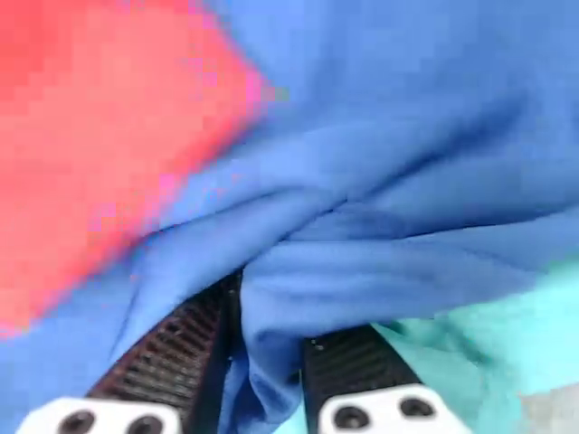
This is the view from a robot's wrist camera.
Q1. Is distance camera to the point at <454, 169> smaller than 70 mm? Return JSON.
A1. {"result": false}

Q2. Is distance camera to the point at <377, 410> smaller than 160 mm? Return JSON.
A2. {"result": true}

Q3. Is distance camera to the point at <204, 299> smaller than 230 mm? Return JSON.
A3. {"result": true}

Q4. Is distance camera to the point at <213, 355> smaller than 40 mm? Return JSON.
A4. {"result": false}

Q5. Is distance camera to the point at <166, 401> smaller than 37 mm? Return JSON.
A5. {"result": false}

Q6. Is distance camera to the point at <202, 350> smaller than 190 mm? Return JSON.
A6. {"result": true}

